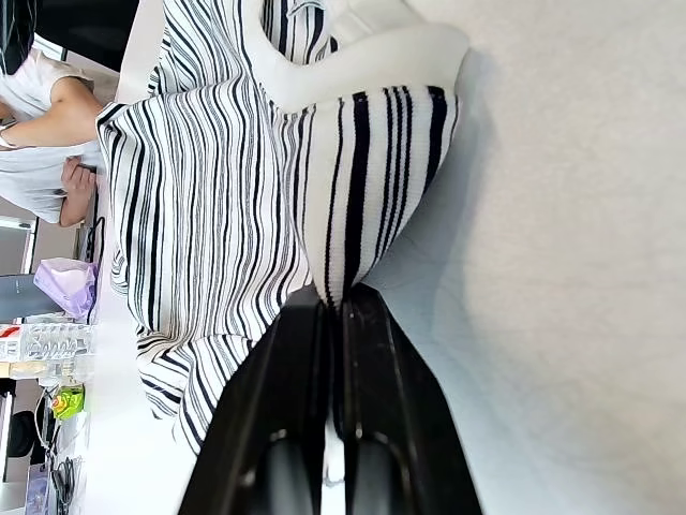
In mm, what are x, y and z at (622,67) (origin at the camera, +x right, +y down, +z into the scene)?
(60, -45, 70)

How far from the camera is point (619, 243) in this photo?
67 mm

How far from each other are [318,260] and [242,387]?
3.5 cm

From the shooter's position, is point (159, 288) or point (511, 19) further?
point (159, 288)

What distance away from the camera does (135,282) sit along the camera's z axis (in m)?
0.230

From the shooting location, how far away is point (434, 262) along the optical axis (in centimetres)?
9.2

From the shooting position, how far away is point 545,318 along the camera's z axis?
0.074 metres

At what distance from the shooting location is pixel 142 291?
0.225m

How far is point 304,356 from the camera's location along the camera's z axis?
0.204 ft

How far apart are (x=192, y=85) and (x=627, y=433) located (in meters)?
0.252

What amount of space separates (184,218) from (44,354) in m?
0.597

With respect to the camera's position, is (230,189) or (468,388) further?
(230,189)

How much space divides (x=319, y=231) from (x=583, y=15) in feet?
0.264

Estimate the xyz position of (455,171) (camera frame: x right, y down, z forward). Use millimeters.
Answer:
(30, -29, 90)

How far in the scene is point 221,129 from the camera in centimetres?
17.4

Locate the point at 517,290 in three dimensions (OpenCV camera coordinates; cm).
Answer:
(4.1, 0.3, 7.8)

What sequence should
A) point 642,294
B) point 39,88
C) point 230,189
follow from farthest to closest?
point 39,88, point 230,189, point 642,294

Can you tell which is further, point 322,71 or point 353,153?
point 322,71

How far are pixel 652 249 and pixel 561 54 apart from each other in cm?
5.1

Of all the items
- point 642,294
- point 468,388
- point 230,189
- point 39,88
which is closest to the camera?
point 642,294

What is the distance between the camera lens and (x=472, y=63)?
0.296ft

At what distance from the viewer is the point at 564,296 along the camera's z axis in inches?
2.82

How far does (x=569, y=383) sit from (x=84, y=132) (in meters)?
1.104
